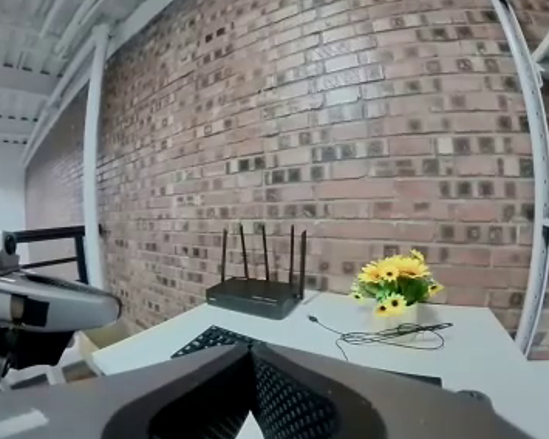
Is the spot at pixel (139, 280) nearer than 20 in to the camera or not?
No.
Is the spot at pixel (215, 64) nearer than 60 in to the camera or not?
Yes.
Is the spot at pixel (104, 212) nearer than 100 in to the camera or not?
Yes.
